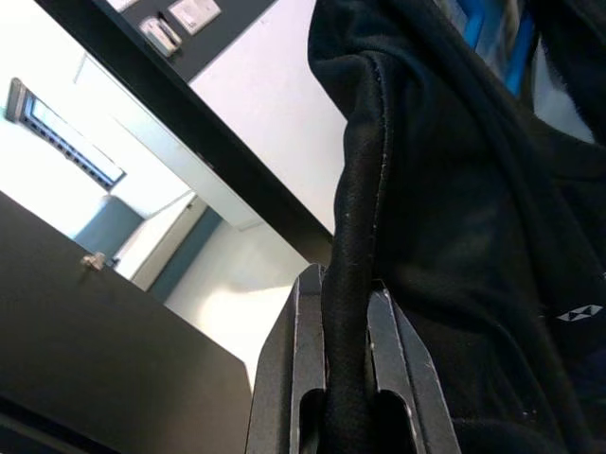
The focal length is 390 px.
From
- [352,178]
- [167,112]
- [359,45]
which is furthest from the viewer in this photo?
[167,112]

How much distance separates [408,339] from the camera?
0.232 feet

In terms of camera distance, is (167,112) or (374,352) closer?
(374,352)

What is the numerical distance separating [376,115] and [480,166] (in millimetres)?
47

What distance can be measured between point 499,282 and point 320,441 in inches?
2.89

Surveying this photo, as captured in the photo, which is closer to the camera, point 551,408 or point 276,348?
point 276,348

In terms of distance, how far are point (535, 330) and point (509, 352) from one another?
1.3cm

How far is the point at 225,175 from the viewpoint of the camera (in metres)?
1.050

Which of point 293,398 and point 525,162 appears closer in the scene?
point 293,398

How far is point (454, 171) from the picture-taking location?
0.114 metres

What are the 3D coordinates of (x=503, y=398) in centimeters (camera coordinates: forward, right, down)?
(9.8, 5.1, 4.5)

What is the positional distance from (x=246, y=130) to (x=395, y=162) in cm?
92.9

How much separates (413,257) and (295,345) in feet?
0.168

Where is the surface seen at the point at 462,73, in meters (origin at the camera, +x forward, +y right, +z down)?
(0.108, 0.045, -0.043)

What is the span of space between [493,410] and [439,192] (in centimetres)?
5.9

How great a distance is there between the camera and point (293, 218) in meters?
1.088

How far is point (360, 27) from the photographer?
11.6 centimetres

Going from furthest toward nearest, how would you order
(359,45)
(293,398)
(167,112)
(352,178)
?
1. (167,112)
2. (359,45)
3. (352,178)
4. (293,398)

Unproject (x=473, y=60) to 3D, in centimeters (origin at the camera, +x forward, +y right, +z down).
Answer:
(10.9, 4.9, -4.8)

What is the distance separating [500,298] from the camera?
0.108 meters

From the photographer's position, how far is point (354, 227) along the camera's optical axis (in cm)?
7.9

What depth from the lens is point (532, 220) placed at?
11.7cm

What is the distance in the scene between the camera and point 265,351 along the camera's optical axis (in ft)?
0.232
